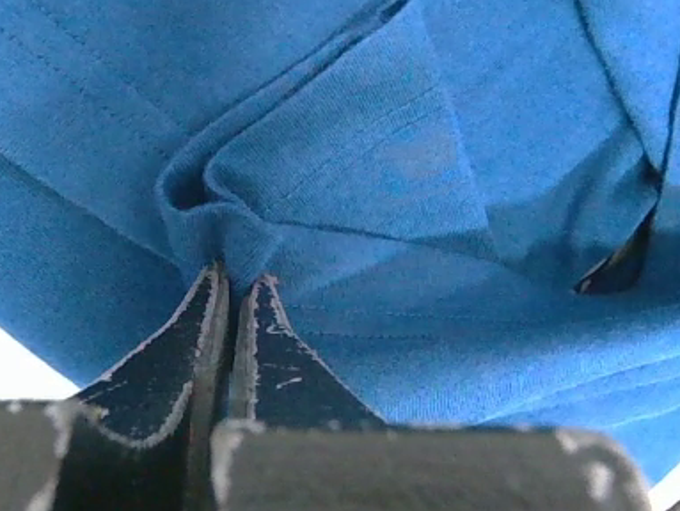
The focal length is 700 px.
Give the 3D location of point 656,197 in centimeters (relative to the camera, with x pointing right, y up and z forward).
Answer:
(8.9, 1.7, 20.5)

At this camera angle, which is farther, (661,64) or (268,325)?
(661,64)

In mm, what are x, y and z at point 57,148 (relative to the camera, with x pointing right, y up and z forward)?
(-53, 20, 124)

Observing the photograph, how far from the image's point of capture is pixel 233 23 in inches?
5.14

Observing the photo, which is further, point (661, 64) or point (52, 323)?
point (661, 64)

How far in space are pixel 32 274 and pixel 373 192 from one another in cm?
7.6

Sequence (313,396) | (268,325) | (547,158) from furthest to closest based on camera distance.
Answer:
(547,158) > (268,325) > (313,396)

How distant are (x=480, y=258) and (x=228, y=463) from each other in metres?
0.159

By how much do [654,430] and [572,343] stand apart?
12.7cm

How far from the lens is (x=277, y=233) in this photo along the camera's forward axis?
15.1 cm

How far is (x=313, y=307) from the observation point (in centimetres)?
16.7

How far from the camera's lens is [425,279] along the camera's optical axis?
17.8cm

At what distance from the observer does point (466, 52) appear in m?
0.163

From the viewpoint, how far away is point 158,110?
0.131 metres

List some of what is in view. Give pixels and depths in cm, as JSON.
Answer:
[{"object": "t-shirt", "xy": [290, 6], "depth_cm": 13.5}]

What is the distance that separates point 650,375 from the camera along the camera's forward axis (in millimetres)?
228

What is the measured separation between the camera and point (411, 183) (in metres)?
0.164

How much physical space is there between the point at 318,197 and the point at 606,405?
140 mm
